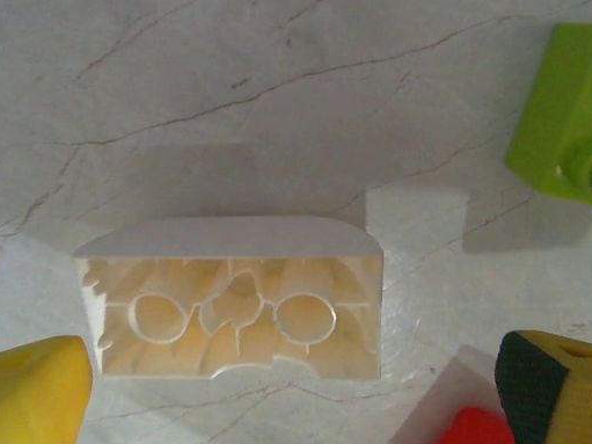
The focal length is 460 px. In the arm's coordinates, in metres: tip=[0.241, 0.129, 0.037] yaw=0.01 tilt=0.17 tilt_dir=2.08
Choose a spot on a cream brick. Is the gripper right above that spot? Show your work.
Cream brick: pixel (232, 298)
Going straight down, the gripper lands at: (295, 341)
Gap right in the picture ≈ -0.015 m
Gap up in the picture ≈ 0.006 m
Picture right, in the arm's axes = (cos(yaw), sin(yaw)) = (cos(0.01), sin(0.01)) = (1.000, 0.010)
Picture up, in the arm's axes = (-sin(yaw), cos(yaw)) = (-0.010, 1.000)
Move = gap right × picture right + gap up × picture up = -0.015 × (1.000, 0.010) + 0.006 × (-0.010, 1.000) = (-0.015, 0.006) m
Goal = tip + move = (0.241, 0.129) + (-0.015, 0.006) = (0.226, 0.135) m
Distance to move = √((-0.015)² + 0.006²) = 0.016 m
Lined up (within 0.02 m)? 0.016 < 0.02, so yes
